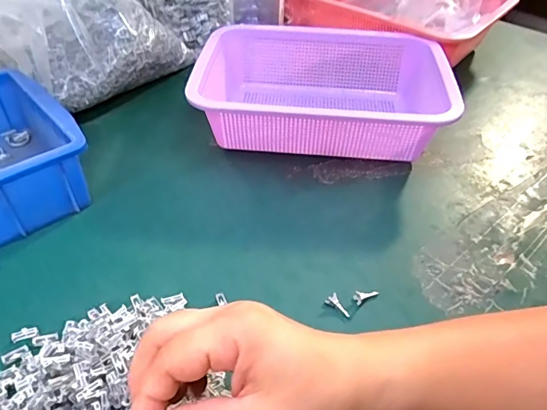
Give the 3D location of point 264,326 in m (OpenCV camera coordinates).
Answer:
(-0.004, 0.056, 0.212)

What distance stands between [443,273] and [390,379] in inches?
6.81

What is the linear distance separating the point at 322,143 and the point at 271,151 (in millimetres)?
55

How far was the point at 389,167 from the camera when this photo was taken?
471 mm

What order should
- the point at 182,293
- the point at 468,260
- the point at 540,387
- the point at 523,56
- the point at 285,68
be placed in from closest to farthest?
the point at 540,387
the point at 182,293
the point at 468,260
the point at 285,68
the point at 523,56

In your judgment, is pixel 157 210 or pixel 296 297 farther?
pixel 157 210

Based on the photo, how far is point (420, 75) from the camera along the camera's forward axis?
515 mm

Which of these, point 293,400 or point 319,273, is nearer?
point 293,400

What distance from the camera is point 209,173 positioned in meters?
0.456

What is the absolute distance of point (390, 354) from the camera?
0.232 m

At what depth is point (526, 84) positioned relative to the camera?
23.70 inches

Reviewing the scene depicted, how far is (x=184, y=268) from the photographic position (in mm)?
373

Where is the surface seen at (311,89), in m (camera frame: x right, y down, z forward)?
(0.048, -0.145, 0.575)

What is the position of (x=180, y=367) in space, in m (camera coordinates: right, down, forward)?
(-0.042, 0.074, 0.207)

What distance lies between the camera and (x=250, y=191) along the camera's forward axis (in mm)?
440

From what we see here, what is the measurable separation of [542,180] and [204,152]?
34.7 centimetres

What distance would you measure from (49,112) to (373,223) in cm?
30.8

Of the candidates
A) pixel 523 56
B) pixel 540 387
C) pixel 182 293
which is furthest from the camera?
pixel 523 56

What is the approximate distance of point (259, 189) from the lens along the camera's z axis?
443 mm

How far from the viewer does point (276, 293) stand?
1.166ft

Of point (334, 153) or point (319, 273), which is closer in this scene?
point (319, 273)

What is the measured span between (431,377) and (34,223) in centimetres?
33.6

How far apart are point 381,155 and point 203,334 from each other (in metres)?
0.318
